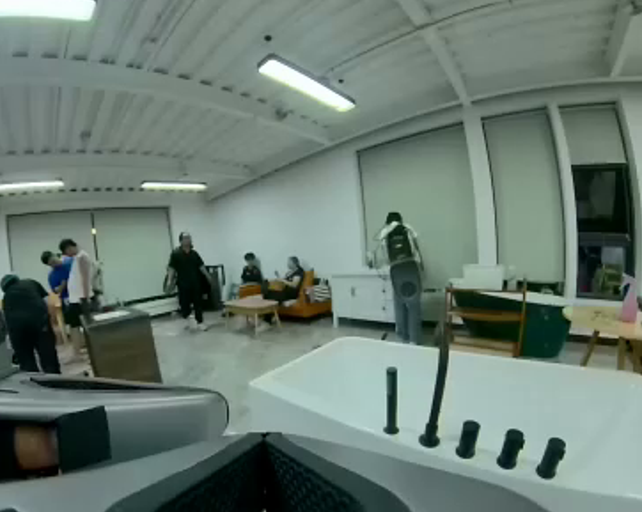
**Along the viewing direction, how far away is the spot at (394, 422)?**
The camera is 0.64 metres from the spot at (394, 422).

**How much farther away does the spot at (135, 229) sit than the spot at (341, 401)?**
3.49 metres, approximately.

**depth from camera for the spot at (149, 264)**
Around 4.92 metres.

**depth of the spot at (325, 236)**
About 4.28 metres.

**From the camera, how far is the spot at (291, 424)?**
About 0.81 metres.

